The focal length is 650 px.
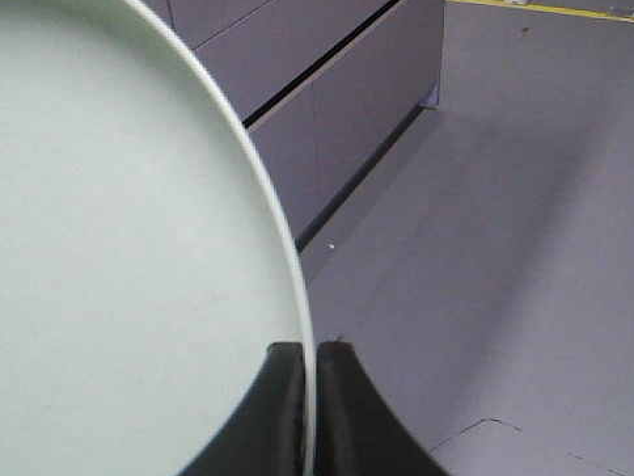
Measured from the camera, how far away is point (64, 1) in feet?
0.453

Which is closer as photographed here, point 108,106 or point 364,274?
point 108,106

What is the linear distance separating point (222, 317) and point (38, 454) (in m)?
0.055

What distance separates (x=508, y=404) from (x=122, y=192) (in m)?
1.255

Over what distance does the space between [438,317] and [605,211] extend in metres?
0.593

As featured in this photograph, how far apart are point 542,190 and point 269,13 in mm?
976

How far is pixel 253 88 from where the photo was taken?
1215 mm

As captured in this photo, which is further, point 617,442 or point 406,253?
point 406,253

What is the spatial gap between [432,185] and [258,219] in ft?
5.775

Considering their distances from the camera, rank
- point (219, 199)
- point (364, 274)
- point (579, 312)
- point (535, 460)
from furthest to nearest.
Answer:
point (364, 274) > point (579, 312) > point (535, 460) > point (219, 199)

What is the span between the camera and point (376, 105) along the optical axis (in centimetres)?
174.0

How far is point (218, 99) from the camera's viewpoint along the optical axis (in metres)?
0.122

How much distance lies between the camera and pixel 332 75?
4.821 ft

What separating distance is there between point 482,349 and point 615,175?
2.535ft

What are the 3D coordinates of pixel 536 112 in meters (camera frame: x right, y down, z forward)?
(0.715, -0.412, 2.117)

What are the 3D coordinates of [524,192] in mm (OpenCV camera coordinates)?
(573, -127, 1795)

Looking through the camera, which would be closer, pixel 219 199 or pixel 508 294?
pixel 219 199

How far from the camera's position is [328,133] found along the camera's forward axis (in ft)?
5.063

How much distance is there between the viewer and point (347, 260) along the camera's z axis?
163.8 cm

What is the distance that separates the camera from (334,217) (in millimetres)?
1781

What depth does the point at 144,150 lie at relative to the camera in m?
0.142

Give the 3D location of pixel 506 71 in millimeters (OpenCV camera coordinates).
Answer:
(688, -607, 2357)

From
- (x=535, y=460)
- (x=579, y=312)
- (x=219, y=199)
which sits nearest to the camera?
(x=219, y=199)
